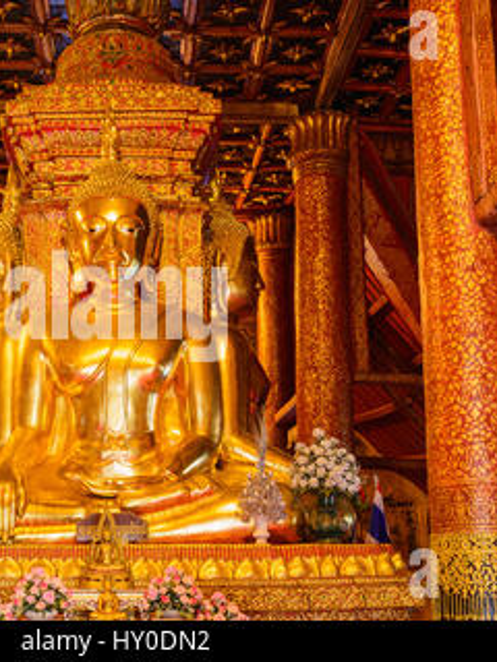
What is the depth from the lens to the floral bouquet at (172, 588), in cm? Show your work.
Edges: (143, 596), (203, 596)
Actual size parallel to the image plane ≈ 23.2 cm
Size in pixels = 203 - 143 = 60 px
Focal length ≈ 1060 px
Depth = focal length × actual size / size in pixels = 1060 × 23.2 / 60 = 409.9 cm
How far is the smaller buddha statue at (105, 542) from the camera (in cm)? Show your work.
Edges: (106, 504), (113, 589)
Actual size parallel to the image plane ≈ 35.8 cm
Size in pixels = √((113 - 106)² + (589 - 504)²) = 85 px
Depth = focal length × actual size / size in pixels = 1060 × 35.8 / 85 = 446.4 cm
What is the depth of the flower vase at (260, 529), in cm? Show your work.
Edges: (260, 514), (260, 544)
Actual size parallel to the image plane ≈ 14.9 cm
Size in pixels = 544 - 514 = 30 px
Depth = focal length × actual size / size in pixels = 1060 × 14.9 / 30 = 526.5 cm
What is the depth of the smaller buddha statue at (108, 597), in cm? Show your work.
Edges: (107, 574), (107, 620)
Actual size parallel to the image plane ≈ 17.3 cm
Size in pixels = 620 - 574 = 46 px
Depth = focal length × actual size / size in pixels = 1060 × 17.3 / 46 = 398.7 cm
